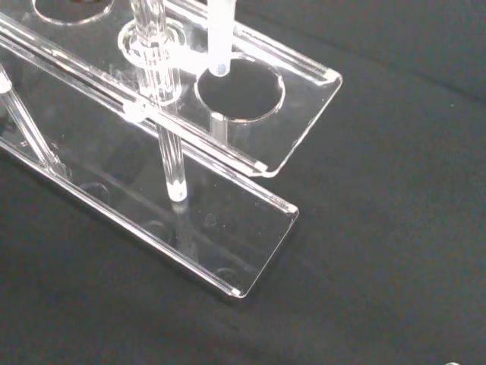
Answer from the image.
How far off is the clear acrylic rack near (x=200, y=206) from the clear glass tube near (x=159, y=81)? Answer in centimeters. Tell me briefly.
Best guess: 18.3 centimeters.

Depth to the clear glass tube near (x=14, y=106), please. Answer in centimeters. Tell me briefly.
The camera is 44.8 centimeters from the clear glass tube near (x=14, y=106).

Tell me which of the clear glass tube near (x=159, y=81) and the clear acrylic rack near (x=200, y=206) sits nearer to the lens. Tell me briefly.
It's the clear glass tube.

